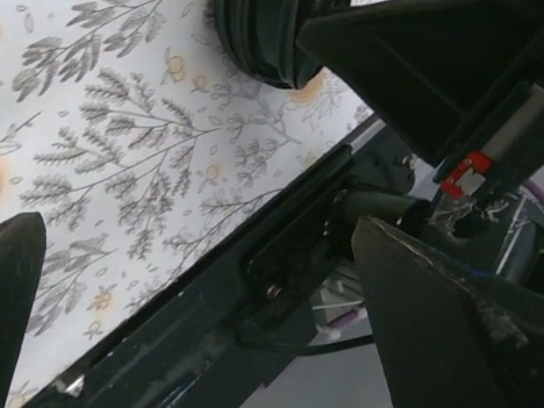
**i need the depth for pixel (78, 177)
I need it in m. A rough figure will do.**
roughly 0.25m

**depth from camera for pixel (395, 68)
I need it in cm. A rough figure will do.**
roughly 21cm

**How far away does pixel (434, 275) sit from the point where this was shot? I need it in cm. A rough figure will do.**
roughly 11cm

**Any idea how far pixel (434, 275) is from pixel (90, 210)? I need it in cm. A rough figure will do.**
roughly 20cm

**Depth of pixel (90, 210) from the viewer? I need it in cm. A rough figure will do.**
roughly 26cm

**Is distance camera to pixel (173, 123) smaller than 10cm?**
no

